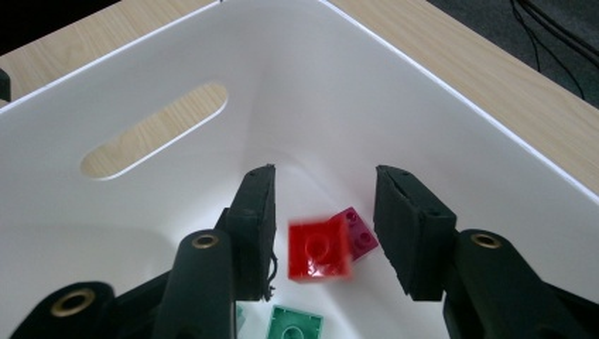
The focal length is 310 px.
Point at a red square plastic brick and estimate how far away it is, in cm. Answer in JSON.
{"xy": [362, 240], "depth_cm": 19.8}
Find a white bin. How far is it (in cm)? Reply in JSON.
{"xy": [335, 109], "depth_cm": 17.2}
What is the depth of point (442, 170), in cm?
13.4
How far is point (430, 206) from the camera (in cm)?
7.4
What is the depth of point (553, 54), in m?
1.161
